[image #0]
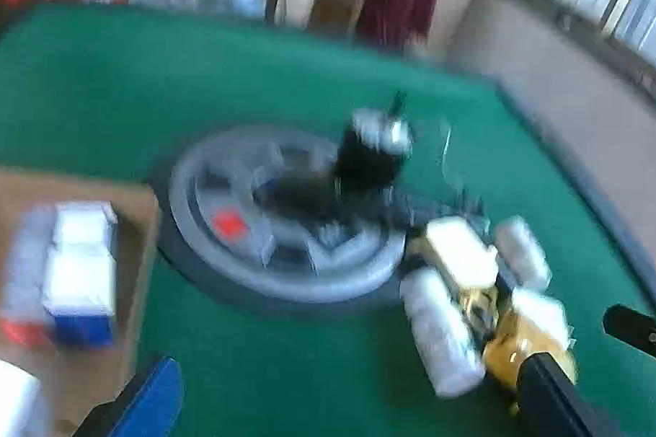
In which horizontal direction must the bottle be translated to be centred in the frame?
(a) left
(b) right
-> a
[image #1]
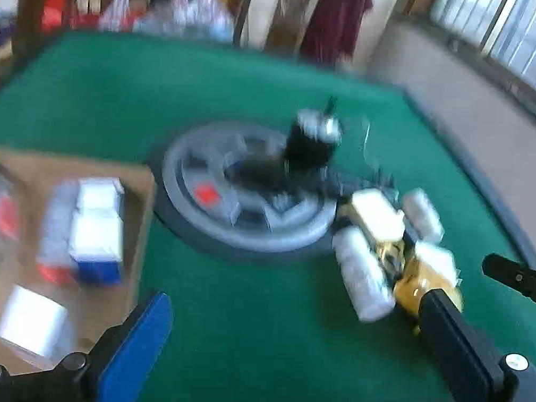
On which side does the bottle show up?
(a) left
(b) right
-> b
